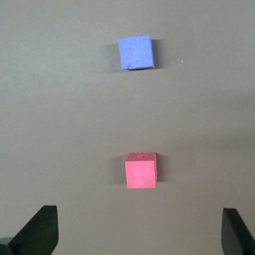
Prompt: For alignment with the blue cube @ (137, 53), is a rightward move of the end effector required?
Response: no

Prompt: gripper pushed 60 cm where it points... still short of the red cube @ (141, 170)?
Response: no

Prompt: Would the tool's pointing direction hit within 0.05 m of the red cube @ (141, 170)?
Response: no

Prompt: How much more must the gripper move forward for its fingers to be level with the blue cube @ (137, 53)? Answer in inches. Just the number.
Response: 15.2

